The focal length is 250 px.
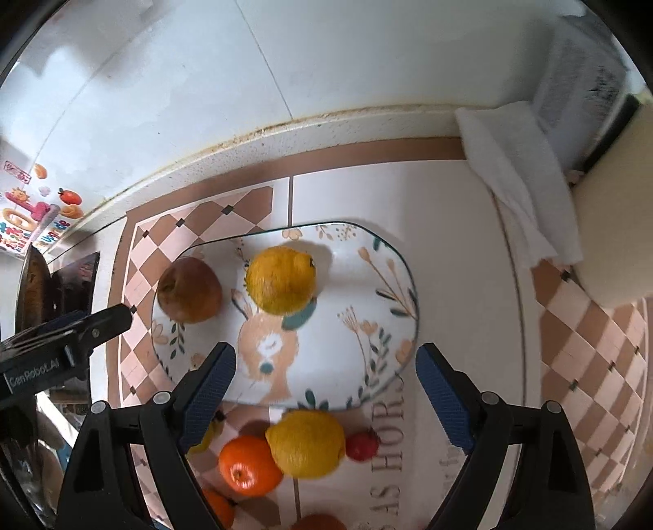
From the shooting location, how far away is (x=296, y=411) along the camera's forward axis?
179 millimetres

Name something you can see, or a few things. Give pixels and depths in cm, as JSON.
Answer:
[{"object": "lemon", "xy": [280, 279], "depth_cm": 18.5}, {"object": "plate", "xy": [392, 261], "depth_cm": 20.2}]

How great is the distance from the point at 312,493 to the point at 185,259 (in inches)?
10.28

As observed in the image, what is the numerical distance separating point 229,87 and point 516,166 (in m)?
0.307

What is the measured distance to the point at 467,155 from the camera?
22.7cm

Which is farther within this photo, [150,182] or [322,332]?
[150,182]

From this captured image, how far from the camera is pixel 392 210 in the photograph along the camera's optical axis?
0.794 feet

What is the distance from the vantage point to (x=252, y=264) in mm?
193

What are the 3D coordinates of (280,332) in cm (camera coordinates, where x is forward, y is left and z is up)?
(22.6, 4.1, -5.1)

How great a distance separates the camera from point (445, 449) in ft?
0.559

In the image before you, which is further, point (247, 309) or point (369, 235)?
point (247, 309)

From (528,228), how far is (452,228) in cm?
8.6

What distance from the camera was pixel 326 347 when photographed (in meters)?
0.213

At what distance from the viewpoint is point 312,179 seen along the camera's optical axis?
27.3 centimetres

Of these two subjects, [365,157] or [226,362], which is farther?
[365,157]

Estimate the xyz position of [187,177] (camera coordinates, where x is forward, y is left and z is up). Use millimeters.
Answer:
(303, 196, 141)

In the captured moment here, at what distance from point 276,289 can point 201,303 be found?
3.12 inches

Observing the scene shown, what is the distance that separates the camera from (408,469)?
172 mm
